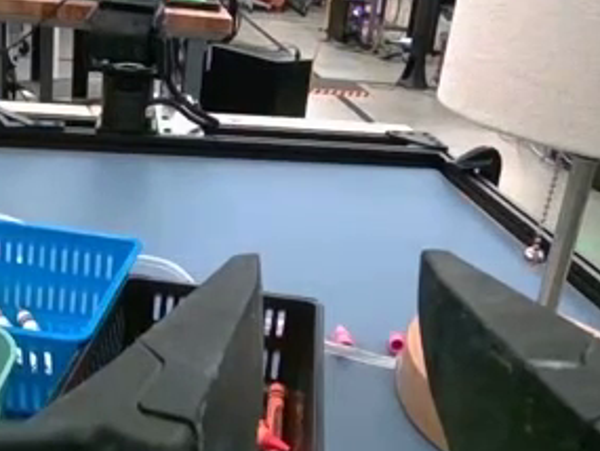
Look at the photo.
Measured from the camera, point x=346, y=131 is 92.2cm away.
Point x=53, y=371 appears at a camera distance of 32.9cm.
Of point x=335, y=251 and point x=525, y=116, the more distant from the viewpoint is point x=335, y=251.
